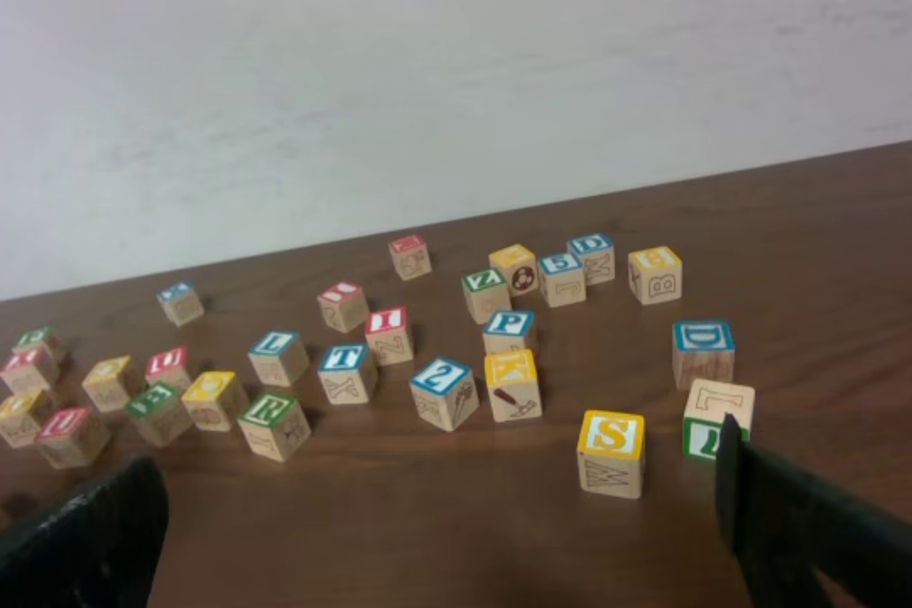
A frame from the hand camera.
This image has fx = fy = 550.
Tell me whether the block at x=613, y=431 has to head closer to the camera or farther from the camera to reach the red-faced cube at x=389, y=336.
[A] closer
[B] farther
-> [B] farther
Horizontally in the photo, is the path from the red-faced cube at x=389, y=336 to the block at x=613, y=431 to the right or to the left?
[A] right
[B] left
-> [A] right
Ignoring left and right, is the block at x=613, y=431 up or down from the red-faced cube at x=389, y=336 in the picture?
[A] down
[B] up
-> [A] down
